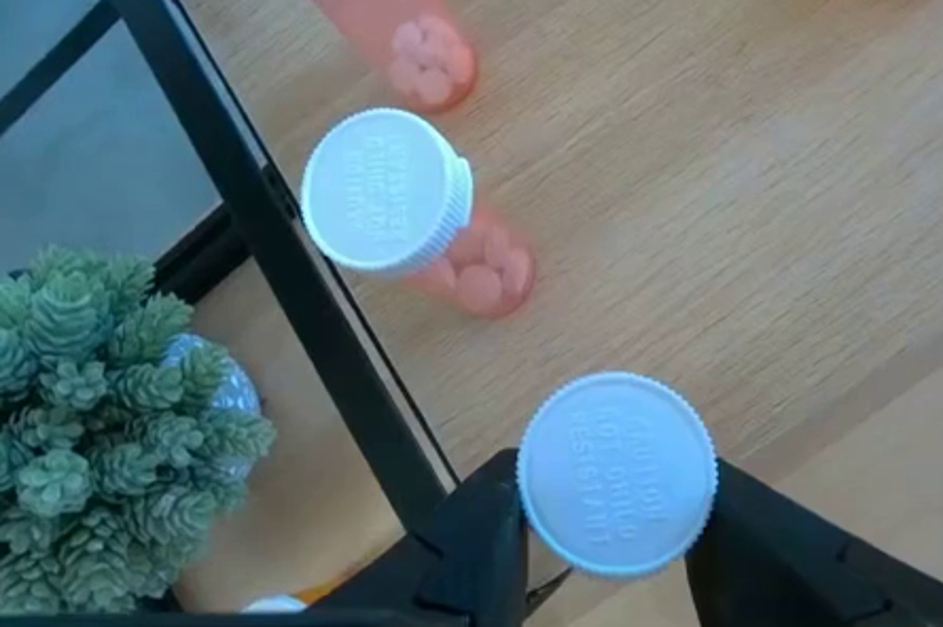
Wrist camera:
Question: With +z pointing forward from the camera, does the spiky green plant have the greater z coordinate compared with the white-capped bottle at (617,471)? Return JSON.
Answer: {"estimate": "yes"}

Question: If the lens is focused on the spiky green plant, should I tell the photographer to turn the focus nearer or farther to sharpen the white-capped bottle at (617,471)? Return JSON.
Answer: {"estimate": "nearer"}

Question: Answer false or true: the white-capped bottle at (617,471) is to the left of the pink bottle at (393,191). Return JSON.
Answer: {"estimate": "false"}

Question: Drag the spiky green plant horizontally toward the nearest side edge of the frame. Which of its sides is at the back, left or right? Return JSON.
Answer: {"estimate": "right"}

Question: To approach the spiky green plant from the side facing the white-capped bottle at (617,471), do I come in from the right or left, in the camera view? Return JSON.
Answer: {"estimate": "right"}

